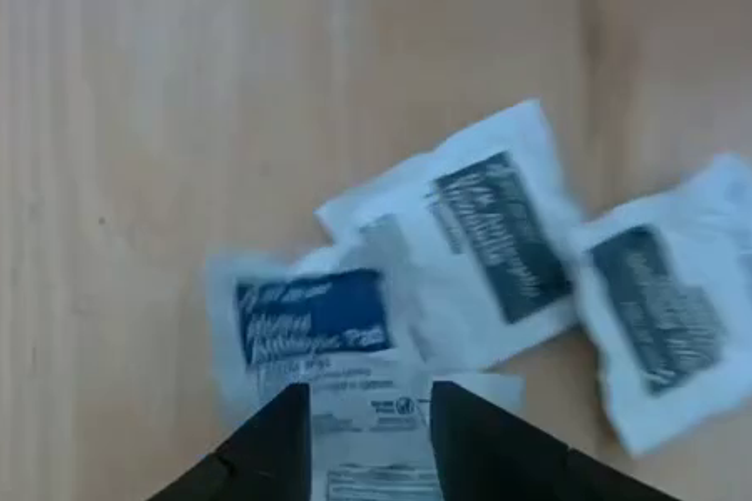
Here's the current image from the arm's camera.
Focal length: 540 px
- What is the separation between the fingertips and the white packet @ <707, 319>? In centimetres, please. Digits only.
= 7.9
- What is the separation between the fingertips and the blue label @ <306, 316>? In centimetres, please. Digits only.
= 2.3
